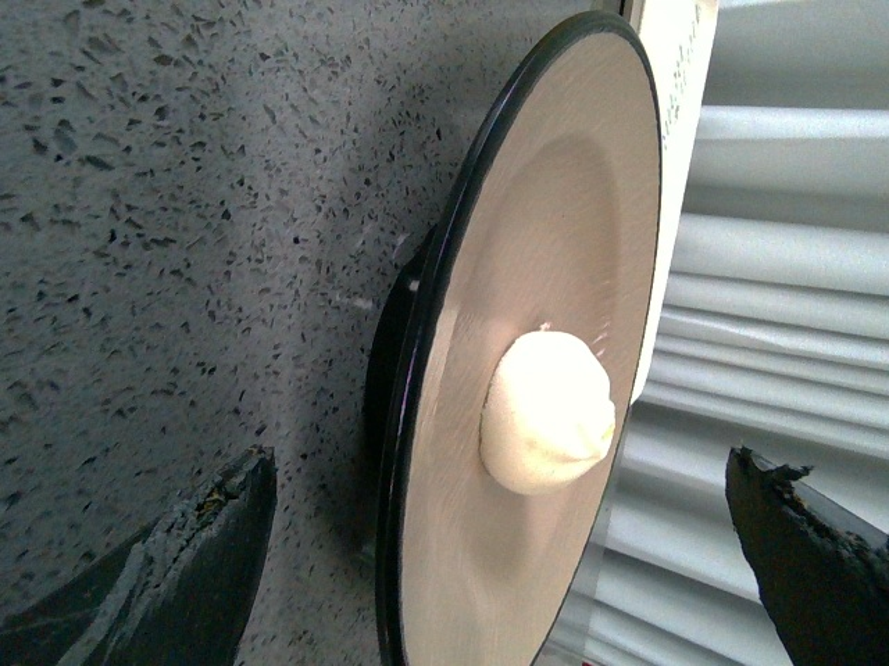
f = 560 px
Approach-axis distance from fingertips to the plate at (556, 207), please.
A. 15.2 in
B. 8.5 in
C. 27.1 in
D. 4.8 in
D. 4.8 in
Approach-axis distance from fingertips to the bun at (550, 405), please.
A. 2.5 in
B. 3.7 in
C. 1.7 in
A. 2.5 in
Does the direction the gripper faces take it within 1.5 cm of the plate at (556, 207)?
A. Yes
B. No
B. No
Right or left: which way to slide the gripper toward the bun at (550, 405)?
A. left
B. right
B. right
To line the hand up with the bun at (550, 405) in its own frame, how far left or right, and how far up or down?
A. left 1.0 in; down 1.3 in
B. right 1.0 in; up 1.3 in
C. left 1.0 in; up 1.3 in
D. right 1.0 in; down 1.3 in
D. right 1.0 in; down 1.3 in
